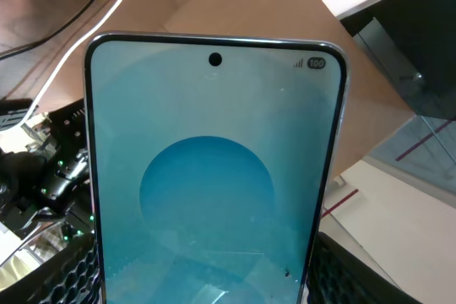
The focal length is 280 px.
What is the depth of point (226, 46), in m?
0.076
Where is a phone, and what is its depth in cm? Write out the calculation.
Position in the image: (214, 108)
Endpoints: (90, 168), (328, 168)
Apparent size = 328 - 90 = 238 px
Physical size ~ 7.3 cm
Depth = focal length * physical size / apparent size = 280 * 7.3 / 238 = 8.6 cm
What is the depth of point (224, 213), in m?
0.088
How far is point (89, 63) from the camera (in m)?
0.078
